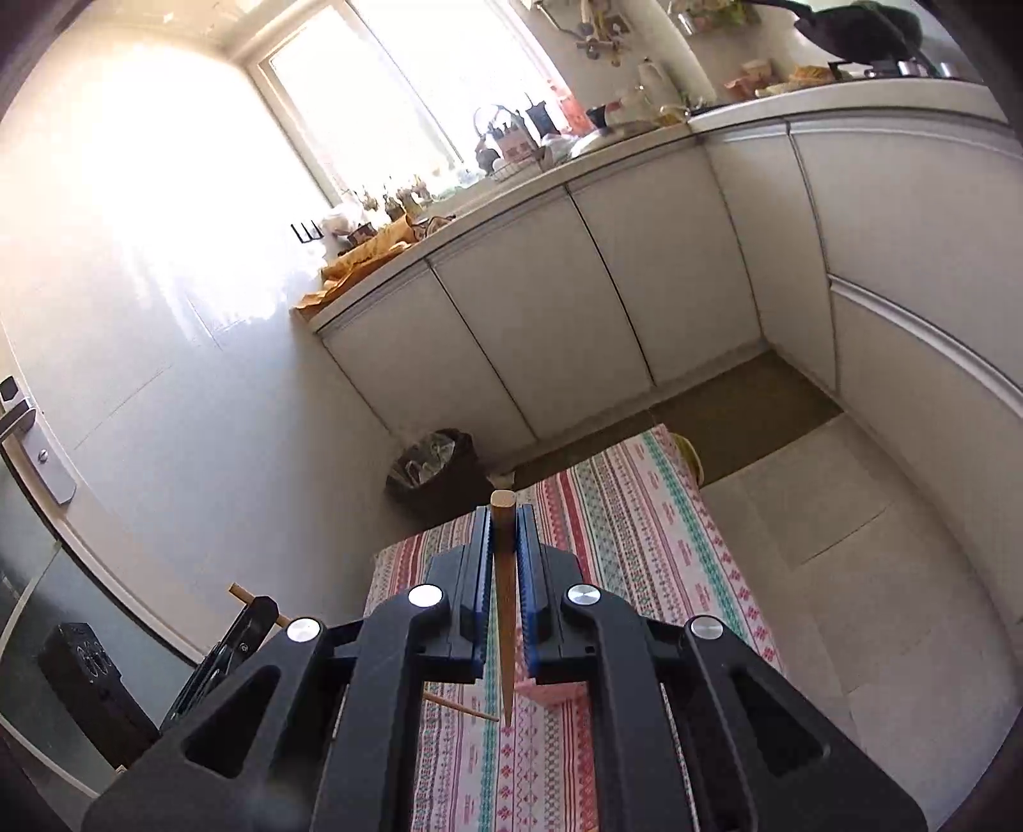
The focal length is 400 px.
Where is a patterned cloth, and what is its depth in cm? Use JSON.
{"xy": [630, 512], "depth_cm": 55.0}
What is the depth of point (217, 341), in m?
0.683
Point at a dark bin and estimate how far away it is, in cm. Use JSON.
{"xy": [460, 486], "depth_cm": 102.6}
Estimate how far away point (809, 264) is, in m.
0.606
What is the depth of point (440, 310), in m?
1.012
